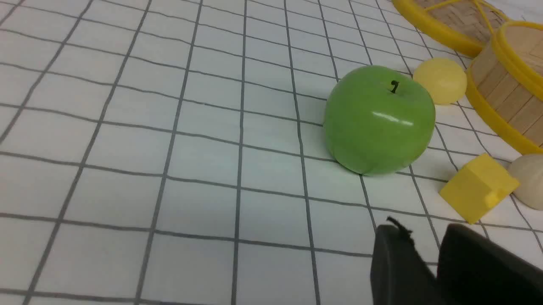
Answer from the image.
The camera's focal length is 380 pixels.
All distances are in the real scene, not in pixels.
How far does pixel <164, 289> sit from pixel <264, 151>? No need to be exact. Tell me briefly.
Straight line: 12 cm.
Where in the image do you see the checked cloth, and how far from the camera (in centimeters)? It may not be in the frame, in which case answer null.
<170, 177>, 24 cm
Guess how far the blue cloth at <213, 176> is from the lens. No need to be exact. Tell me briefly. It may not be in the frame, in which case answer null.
null
